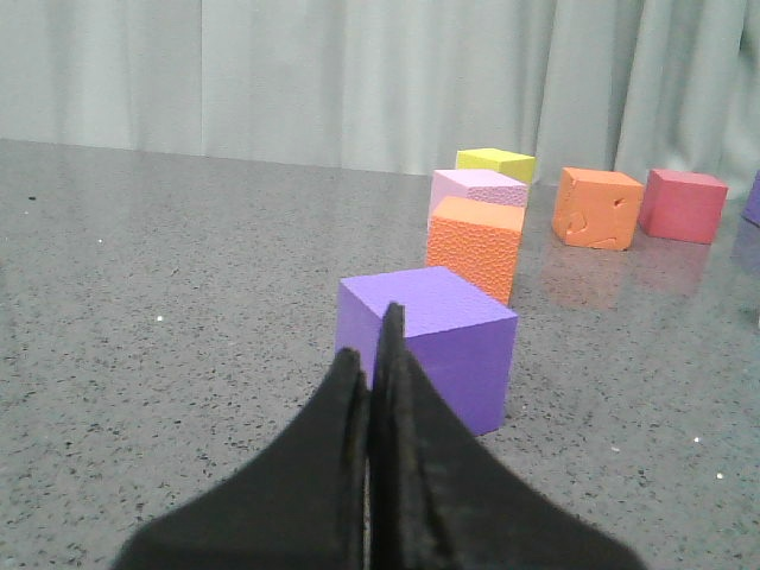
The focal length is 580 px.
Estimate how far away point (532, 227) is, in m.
0.59
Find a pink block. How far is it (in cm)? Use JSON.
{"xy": [682, 207], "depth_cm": 57.7}
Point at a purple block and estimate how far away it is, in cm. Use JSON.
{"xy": [460, 335], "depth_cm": 24.0}
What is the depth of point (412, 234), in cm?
53.7
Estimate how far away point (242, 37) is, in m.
0.72
